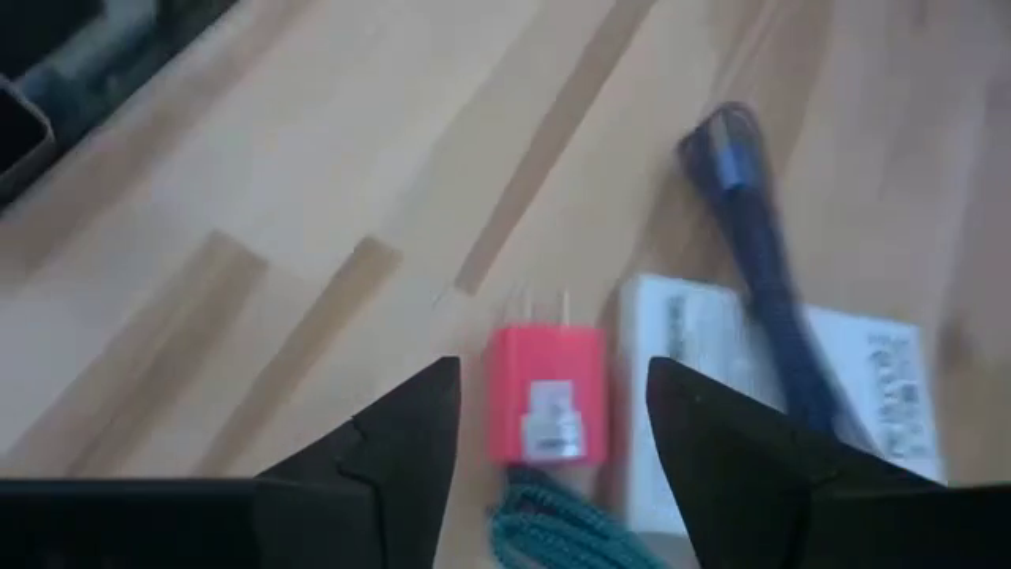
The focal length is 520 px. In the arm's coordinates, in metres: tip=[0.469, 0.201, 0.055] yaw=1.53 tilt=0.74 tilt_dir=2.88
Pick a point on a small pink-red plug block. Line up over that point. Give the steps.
Small pink-red plug block: at (544, 392)
Spot straight below the gripper: (518, 399)
Gap right in the image ≈ 0.007 m
Gap up in the image ≈ 0.001 m
Image right, in the arm's axes = (cos(yaw), sin(yaw)) = (cos(1.53), sin(1.53)) = (0.041, 0.999)
Image up, in the arm's axes = (-sin(yaw), cos(yaw)) = (-0.999, 0.041)
Move = gap right · image right + gap up · image up = 0.007 · (0.041, 0.999) + 0.001 · (-0.999, 0.041) = (-0.001, 0.007) m
Goal = tip + move = (0.469, 0.201) + (-0.001, 0.007) = (0.468, 0.208) m
Distance to move = √((-0.001)² + 0.007²) = 0.007 m
Lined up before the move (within 0.02 m)? 0.007 < 0.02, so yes
